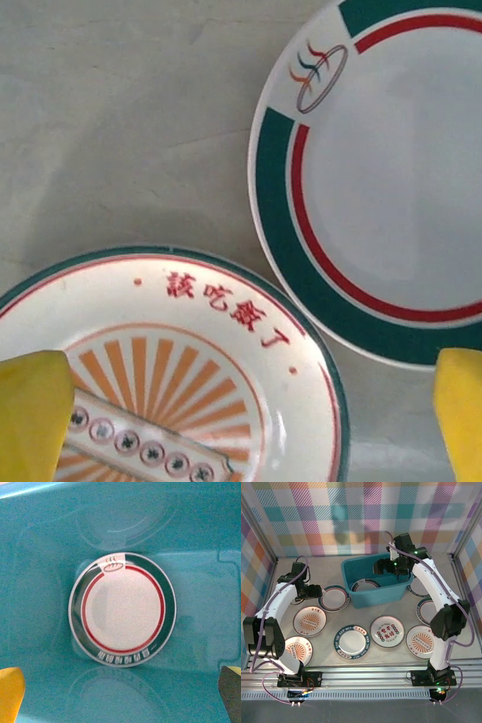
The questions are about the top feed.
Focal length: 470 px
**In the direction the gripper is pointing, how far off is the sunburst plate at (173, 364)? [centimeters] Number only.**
9.1

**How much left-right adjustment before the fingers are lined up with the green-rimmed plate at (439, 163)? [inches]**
right by 3.6

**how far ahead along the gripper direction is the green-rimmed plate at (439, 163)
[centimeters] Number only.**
14.0

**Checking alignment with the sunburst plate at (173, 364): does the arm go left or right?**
left

